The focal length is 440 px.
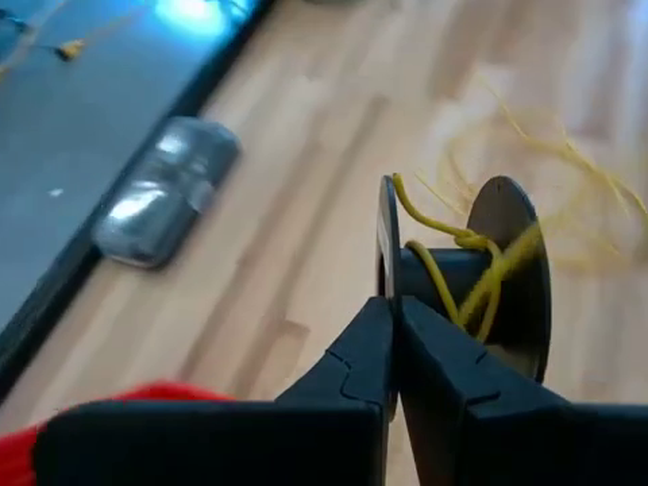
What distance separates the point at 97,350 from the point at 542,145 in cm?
42.3

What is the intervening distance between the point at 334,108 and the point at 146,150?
0.203m

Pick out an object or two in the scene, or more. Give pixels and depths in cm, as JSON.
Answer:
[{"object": "small dark spool", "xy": [501, 276], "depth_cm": 12.5}]

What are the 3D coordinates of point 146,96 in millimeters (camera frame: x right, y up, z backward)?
(-850, 703, -2135)

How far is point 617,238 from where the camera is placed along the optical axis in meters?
0.309

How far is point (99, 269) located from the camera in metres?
0.431

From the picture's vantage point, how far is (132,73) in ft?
7.480

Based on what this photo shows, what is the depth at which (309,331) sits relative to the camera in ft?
1.111

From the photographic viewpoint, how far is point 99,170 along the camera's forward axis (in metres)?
1.913

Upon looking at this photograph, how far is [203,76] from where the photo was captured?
0.526m

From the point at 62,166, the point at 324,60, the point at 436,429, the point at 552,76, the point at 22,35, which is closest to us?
the point at 436,429

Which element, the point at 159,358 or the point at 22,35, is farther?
the point at 22,35

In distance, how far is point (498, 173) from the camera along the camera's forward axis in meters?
0.368

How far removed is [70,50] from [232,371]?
2.870 metres

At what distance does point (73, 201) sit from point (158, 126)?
1.604 metres

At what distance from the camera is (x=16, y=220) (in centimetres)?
186.0

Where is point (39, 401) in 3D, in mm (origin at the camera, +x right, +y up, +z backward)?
(-237, -133, -371)

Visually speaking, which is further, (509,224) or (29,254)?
(29,254)
